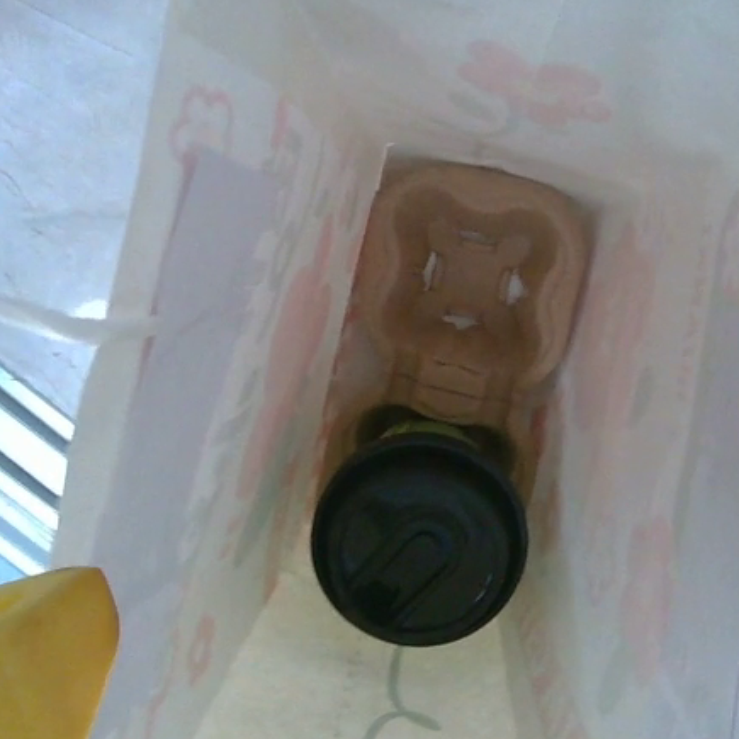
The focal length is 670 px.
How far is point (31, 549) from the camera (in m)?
0.384
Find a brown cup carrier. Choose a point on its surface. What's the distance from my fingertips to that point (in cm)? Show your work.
Where the fingertips would meet: pixel (454, 604), depth ≈ 9.3 cm
Brown cup carrier: pixel (476, 252), depth ≈ 33.1 cm
Forward = object depth - fingertip depth = 33.1 - 9.3 = 23.8 cm
Right of the fingertips ≈ 1.5 cm
Down from the fingertips ≈ -8.5 cm
Total distance = sqrt(forward^2 + right^2 + down^2) = sqrt(23.8^2 + 1.5^2 + (-8.5)^2) = 25.3 cm
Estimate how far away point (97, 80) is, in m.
0.359
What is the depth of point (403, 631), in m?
0.262
